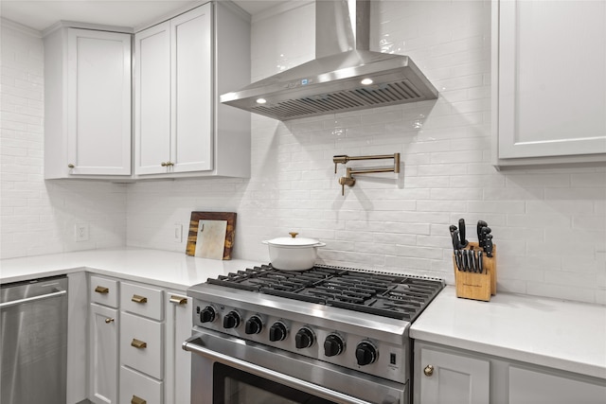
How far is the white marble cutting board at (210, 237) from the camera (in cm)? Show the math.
Opposite edges: (210, 219), (210, 259)
True span ≈ 27.5 cm
Apparent span = 259 − 219 = 40 px
Focal length ≈ 370 px
Distance from the camera = focal length × true span / apparent span = 370 × 27.5 / 40 = 254.4 cm
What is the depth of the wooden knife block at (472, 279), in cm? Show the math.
Opposite edges: (474, 241), (474, 300)
True span ≈ 24.0 cm
Apparent span = 300 − 241 = 59 px
Distance from the camera = focal length × true span / apparent span = 370 × 24.0 / 59 = 150.5 cm
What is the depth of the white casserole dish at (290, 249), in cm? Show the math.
Opposite edges: (263, 243), (325, 243)
True span ≈ 32.9 cm
Apparent span = 325 − 263 = 62 px
Distance from the camera = focal length × true span / apparent span = 370 × 32.9 / 62 = 196.3 cm
